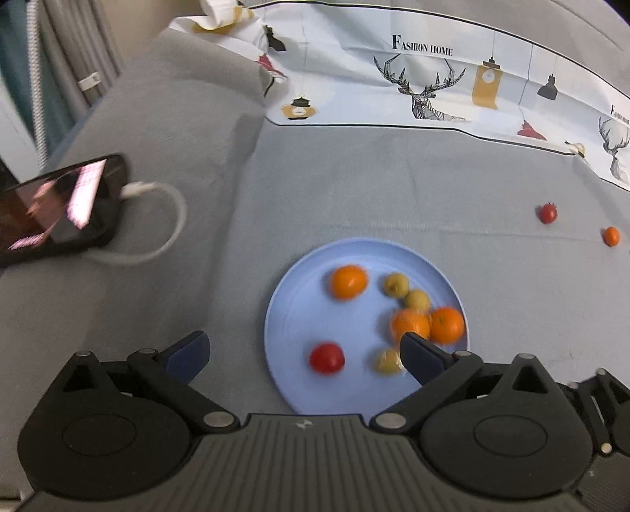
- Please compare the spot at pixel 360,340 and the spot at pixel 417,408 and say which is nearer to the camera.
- The spot at pixel 417,408, it seems.
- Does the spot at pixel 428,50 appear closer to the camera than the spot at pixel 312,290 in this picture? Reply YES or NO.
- NO.
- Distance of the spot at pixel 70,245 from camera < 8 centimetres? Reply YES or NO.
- NO.
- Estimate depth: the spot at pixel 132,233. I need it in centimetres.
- Approximately 16.5 centimetres.
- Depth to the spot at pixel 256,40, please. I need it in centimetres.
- Maybe 35.5 centimetres.
